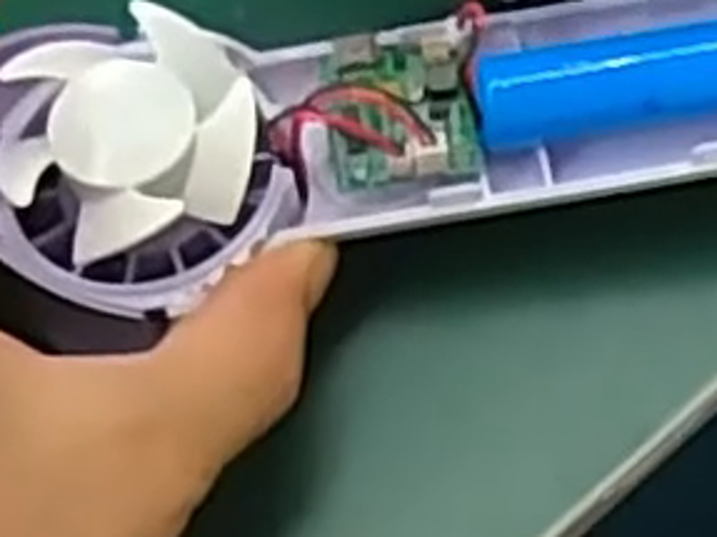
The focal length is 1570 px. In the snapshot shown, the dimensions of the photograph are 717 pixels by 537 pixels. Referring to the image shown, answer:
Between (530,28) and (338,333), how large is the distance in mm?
72

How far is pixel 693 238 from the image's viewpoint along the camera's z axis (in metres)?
0.32

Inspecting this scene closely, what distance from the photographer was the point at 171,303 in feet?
0.94

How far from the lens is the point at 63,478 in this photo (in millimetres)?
234

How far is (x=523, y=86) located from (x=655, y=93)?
0.03 metres

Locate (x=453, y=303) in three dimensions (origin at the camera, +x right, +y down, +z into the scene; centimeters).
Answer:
(2.0, 0.7, 32.0)

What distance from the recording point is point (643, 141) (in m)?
0.30

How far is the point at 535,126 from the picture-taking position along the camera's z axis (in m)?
0.29

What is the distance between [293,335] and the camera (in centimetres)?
27.3

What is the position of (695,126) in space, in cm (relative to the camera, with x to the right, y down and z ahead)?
(6.5, -2.7, 29.8)

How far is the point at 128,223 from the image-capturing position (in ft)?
0.91

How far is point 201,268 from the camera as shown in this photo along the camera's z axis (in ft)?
0.95

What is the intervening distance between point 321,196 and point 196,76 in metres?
0.04

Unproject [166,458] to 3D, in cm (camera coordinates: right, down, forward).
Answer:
(-2.9, 2.9, 24.5)

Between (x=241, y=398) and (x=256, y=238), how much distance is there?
41mm

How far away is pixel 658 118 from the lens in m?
0.29

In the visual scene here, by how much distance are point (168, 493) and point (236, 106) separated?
75mm
